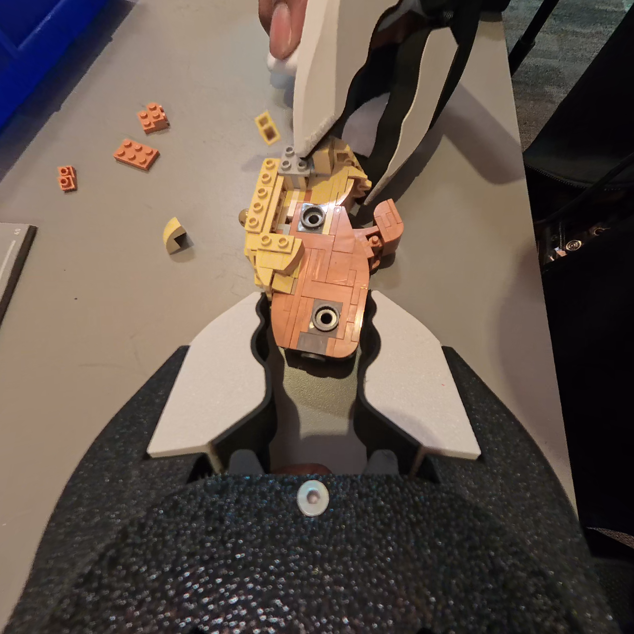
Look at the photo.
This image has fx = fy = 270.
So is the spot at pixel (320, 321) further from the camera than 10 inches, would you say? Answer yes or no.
no
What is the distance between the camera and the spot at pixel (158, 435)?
2.5 inches
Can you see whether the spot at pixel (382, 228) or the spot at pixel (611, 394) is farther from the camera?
the spot at pixel (611, 394)
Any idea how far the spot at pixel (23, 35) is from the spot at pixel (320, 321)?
10.2 inches
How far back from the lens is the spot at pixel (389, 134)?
5.7 inches
